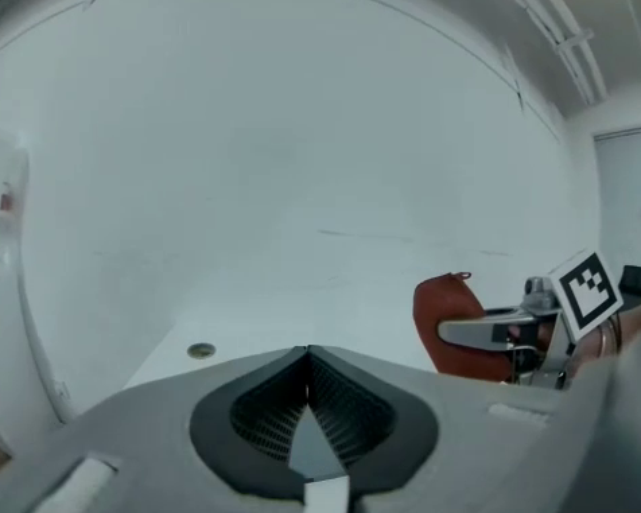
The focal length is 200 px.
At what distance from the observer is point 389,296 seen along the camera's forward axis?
66.0 cm

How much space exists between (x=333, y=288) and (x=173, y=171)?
1.862 ft

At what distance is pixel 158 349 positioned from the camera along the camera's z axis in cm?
37.2

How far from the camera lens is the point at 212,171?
18.85 inches

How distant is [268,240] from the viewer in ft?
1.768

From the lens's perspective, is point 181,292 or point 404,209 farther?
point 404,209

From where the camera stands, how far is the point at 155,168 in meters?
0.435

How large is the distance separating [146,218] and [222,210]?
8.87 inches

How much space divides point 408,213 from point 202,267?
0.654 meters

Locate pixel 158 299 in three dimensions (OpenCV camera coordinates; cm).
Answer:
(-45.6, 12.7, 47.5)

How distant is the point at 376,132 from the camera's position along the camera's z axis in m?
0.582

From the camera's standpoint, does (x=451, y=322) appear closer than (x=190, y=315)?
Yes

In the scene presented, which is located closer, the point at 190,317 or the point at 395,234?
the point at 190,317

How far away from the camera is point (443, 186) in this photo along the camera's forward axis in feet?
2.207

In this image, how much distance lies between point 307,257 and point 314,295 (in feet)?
0.374

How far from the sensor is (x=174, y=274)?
482 mm

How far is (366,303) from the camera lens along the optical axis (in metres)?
0.639

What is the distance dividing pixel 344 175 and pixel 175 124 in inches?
20.33

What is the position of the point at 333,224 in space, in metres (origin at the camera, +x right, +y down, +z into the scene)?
(0.037, -0.094, 0.580)

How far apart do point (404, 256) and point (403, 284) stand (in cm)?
9.8

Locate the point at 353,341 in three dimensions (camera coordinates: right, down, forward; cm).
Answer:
(9.7, 24.8, 56.9)
